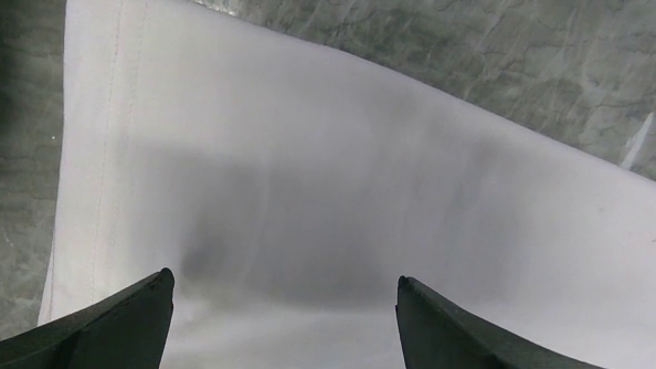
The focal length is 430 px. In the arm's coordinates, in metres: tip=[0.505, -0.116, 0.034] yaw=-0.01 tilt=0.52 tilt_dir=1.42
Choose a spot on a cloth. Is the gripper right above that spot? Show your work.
Cloth: at (260, 162)
Spot straight below the gripper: (282, 261)
Error right in the image ≈ -0.007 m
Error up in the image ≈ 0.039 m
Image right, in the arm's axes = (cos(yaw), sin(yaw)) = (cos(-0.01), sin(-0.01)) = (1.000, -0.010)
Image up, in the arm's axes = (-sin(yaw), cos(yaw)) = (0.010, 1.000)
Move = error right × image right + error up × image up = -0.007 × (1.000, -0.010) + 0.039 × (0.010, 1.000) = (-0.007, 0.039) m
New position = tip + move = (0.505, -0.116) + (-0.007, 0.039) = (0.498, -0.077) m
Length of the move = √((-0.007)² + 0.039²) = 0.040 m
Lined up (within 0.02 m)? 0.040 ≥ 0.02, so no
